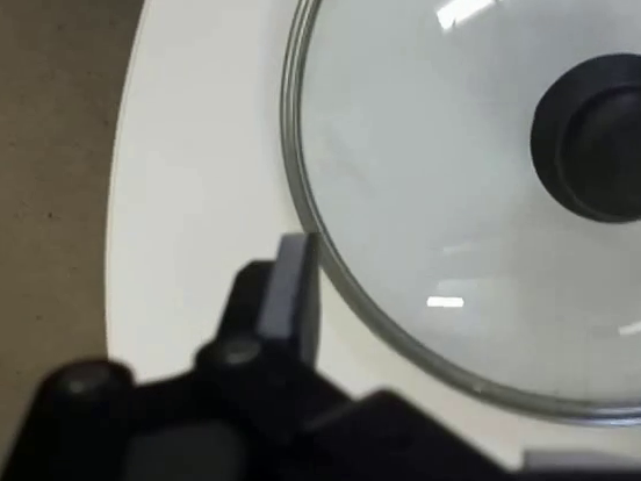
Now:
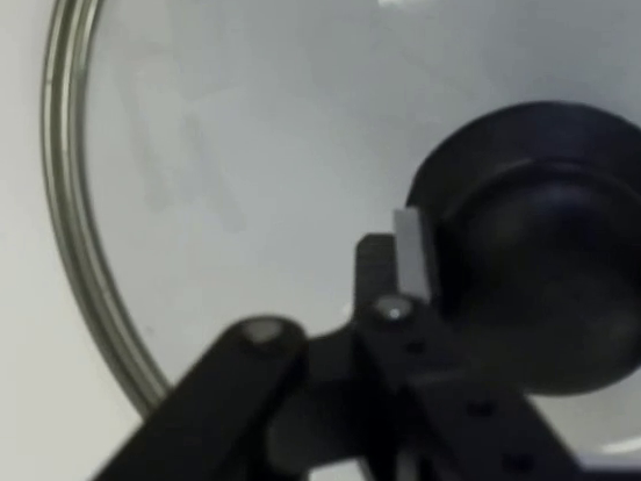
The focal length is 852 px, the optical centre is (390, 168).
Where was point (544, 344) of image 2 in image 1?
[600, 190]
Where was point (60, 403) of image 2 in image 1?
hidden
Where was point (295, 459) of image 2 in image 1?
on the gripper
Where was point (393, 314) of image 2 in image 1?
on the gripper
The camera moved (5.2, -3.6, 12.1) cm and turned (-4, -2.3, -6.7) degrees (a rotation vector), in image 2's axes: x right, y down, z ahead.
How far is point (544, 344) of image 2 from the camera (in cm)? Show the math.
Match in image 1: (600, 190)
Lens distortion: small
Corrected for the turn = (600, 190) rotated by (4, 2.3, 6.7) degrees = (636, 157)
Shift in y = 157 - 344 = -187 px
Pixels from centre = 157 - 168 = -11 px
Depth = (focal length · move down - pixels from centre · move ahead) / shift = (852 · (-3.6) - (-11) · 12.1) / (-187) = (-3067.2 - (-133.1)) / (-187) = -2934.1 / (-187) = 15.7 cm
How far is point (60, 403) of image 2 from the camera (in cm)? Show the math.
Match in image 1: hidden, so can't triangulate
Depth ≈ 25.9 cm
